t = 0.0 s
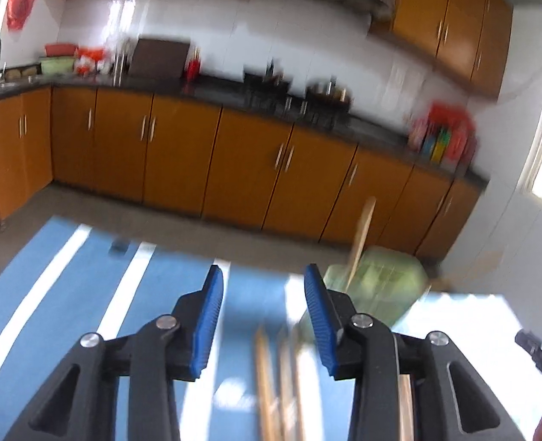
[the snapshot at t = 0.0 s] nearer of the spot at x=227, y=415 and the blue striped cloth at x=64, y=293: the spot at x=227, y=415
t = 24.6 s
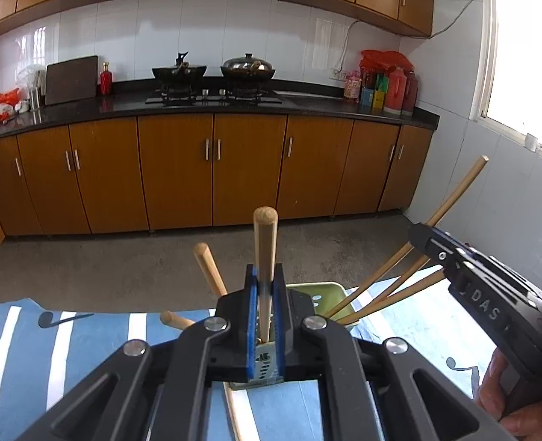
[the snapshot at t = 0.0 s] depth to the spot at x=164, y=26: 1404 mm
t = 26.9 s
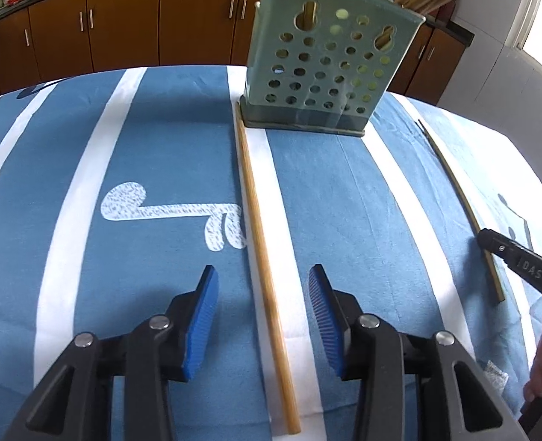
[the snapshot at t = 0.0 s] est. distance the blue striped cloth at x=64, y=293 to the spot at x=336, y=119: 1709 mm
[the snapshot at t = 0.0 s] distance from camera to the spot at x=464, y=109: 1746 mm
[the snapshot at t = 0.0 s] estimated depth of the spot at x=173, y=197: 1498 mm
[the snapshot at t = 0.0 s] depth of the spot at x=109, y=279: 342 mm
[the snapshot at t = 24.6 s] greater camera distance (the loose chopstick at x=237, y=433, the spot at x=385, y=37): the spot at x=385, y=37
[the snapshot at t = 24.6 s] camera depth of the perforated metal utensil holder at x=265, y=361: 251 mm
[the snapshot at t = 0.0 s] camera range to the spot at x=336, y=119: 1616 mm
